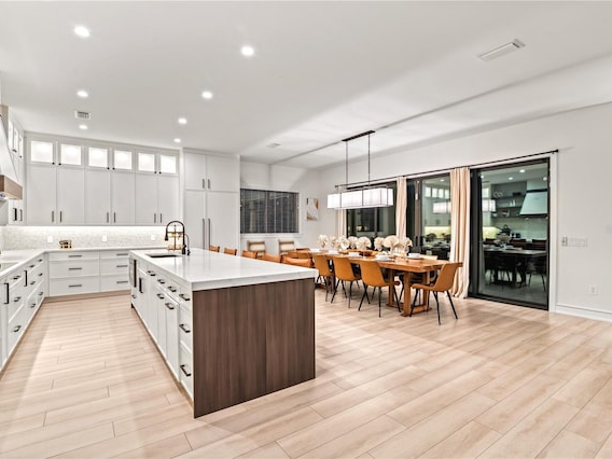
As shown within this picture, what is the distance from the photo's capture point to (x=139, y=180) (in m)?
6.52

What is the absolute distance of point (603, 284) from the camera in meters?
4.55

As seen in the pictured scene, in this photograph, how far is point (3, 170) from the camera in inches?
125

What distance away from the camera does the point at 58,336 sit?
375 cm

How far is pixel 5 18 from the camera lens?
2.55m

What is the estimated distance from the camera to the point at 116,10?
96.9 inches

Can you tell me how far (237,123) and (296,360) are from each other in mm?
3913

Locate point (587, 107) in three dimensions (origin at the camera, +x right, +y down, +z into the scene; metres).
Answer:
(3.91, -1.70, 4.65)

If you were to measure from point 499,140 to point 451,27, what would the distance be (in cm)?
354

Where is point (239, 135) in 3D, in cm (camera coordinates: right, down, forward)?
(-120, -169, 588)

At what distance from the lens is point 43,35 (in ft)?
9.04

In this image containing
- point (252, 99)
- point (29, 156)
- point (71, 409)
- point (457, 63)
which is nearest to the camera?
point (71, 409)

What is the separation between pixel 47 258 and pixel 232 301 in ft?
16.0

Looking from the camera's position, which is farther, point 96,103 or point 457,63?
point 96,103

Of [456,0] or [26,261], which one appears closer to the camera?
[456,0]

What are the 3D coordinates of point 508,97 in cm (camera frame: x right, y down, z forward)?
(258, -169, 426)

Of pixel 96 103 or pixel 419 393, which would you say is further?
pixel 96 103

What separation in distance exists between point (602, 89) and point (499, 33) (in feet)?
7.65

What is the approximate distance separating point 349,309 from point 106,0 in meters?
4.46

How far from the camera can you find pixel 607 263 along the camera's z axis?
453 cm

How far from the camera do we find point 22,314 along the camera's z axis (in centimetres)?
345

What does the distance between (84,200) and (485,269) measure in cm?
743

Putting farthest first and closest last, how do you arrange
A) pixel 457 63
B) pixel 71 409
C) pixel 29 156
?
pixel 29 156 > pixel 457 63 > pixel 71 409
